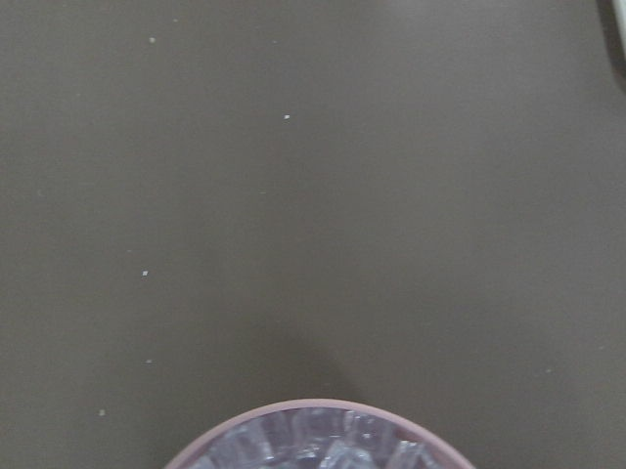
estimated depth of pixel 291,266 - 32.4 centimetres
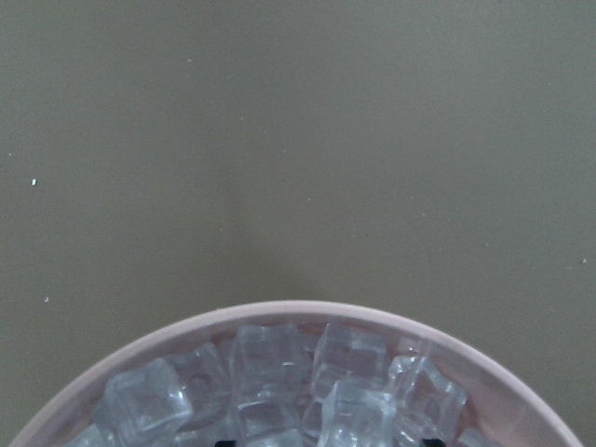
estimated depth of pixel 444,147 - 22.9 centimetres
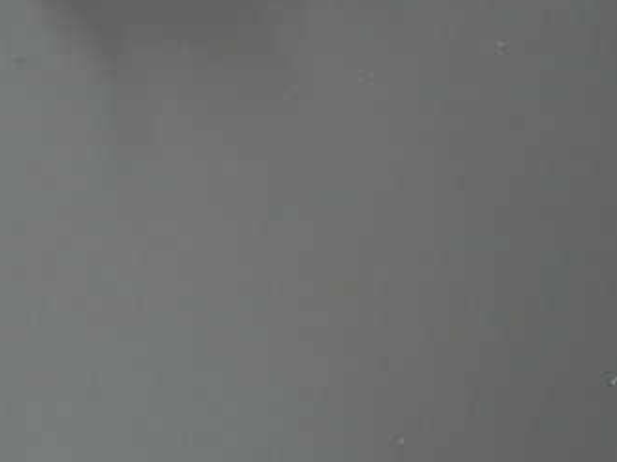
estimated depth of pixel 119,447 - 37.6 centimetres
